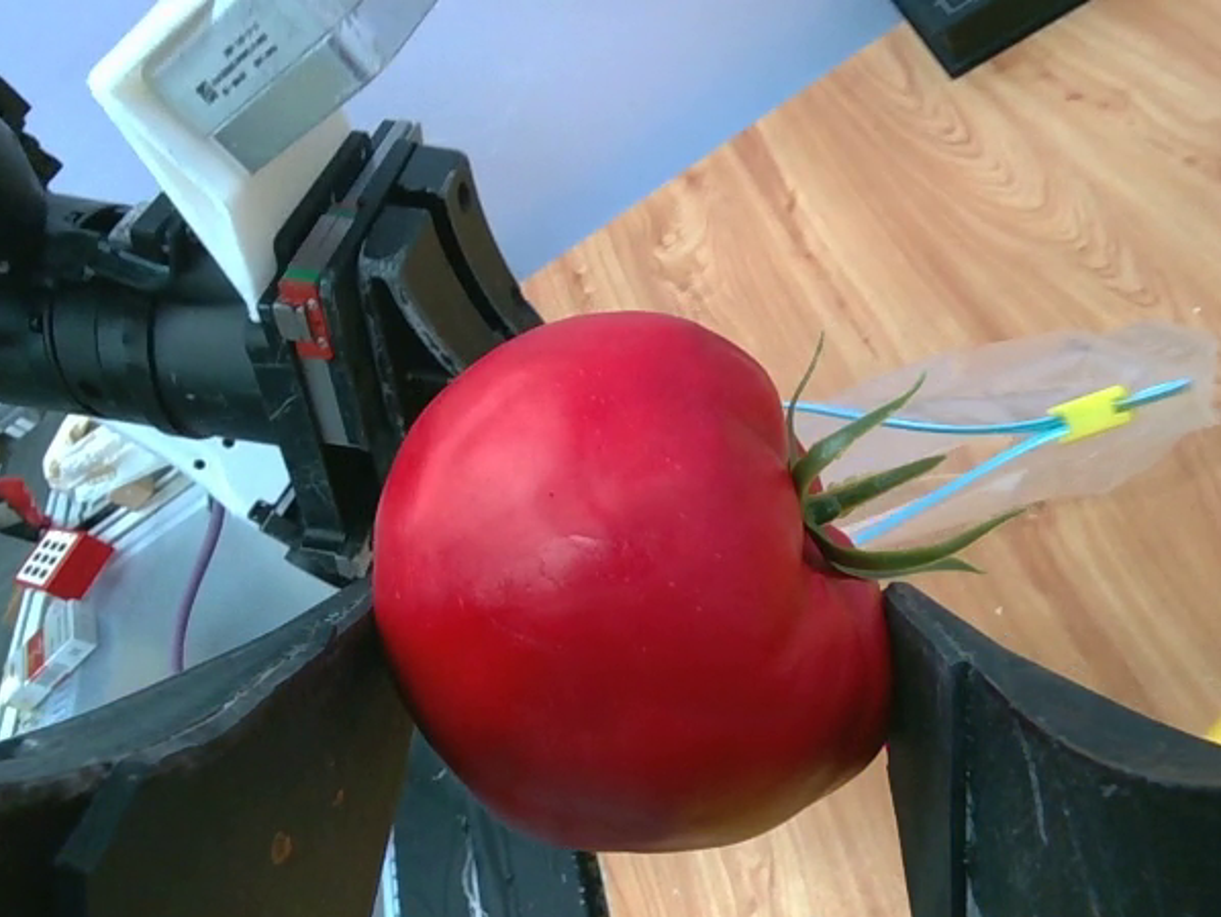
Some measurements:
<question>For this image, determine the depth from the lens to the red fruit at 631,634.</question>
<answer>10.2 centimeters</answer>
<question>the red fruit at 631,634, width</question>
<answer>5.8 centimeters</answer>
